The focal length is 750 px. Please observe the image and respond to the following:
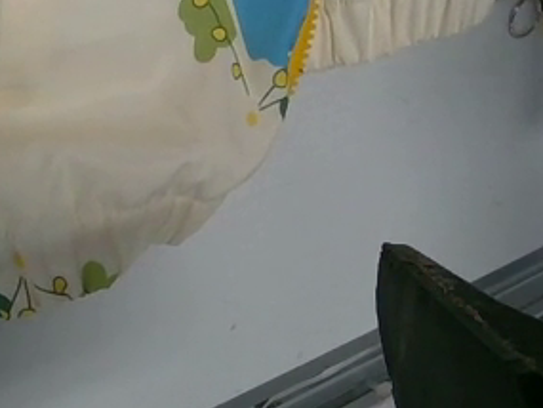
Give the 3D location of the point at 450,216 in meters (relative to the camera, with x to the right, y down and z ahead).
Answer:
(0.088, 0.006, 0.384)

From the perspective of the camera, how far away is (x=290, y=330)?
338mm

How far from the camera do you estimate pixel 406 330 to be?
132mm

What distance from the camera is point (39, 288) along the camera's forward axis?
20.6 cm

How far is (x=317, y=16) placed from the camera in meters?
0.261

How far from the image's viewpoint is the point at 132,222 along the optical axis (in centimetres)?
21.6

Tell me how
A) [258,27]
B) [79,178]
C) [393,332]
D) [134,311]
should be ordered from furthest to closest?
1. [134,311]
2. [258,27]
3. [79,178]
4. [393,332]

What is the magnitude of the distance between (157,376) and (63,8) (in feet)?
0.511

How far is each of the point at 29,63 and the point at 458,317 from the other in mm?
144

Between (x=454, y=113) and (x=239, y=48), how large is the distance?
157 mm

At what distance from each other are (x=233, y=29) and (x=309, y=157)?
0.090 m

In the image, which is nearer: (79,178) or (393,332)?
(393,332)

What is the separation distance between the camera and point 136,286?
276mm

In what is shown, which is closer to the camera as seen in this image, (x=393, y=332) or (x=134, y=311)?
(x=393, y=332)

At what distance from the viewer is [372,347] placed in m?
0.382

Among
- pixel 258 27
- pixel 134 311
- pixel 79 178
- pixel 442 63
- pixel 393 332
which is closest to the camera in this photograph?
pixel 393 332

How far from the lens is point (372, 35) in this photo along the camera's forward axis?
289 mm

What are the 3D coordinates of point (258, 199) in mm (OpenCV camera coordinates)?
(-6, -2, 299)

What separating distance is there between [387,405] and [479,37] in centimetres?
18.9

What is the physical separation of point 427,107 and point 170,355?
159mm

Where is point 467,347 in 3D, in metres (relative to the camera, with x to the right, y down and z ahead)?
(0.026, 0.019, 0.102)

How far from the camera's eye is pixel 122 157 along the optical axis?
0.685 ft

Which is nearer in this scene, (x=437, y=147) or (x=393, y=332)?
(x=393, y=332)
